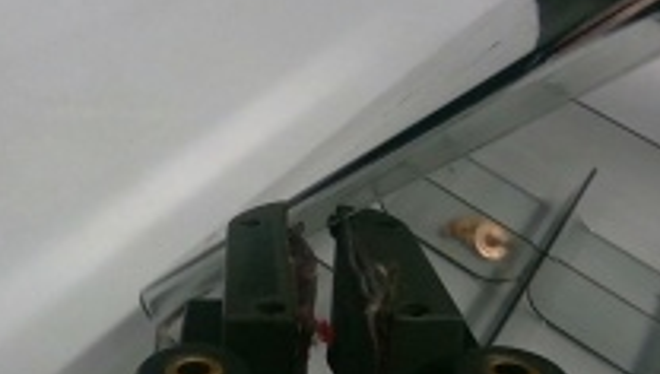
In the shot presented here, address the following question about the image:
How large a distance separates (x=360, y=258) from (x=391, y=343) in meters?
0.016

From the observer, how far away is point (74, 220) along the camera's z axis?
21.5 cm

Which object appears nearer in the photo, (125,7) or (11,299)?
(11,299)

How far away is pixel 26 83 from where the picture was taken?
25.6cm

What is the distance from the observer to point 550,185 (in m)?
0.283

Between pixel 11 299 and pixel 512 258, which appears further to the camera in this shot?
pixel 512 258

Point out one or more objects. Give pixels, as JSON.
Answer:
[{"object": "lid", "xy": [604, 4]}]

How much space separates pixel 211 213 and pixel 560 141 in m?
0.134

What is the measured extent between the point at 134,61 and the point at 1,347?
5.70 inches

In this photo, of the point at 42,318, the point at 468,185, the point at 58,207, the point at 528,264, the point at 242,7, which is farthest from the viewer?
the point at 242,7

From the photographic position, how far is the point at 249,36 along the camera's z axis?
32.1cm

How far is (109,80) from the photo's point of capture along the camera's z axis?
27.1 centimetres

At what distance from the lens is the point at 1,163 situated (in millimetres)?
223

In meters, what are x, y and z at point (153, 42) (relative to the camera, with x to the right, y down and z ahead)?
(-0.077, -0.062, 0.298)

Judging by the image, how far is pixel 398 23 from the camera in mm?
366

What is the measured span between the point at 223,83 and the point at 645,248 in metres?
0.178

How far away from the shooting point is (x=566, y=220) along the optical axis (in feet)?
0.915

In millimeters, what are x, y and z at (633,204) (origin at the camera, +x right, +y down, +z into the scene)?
(111, 7, 269)
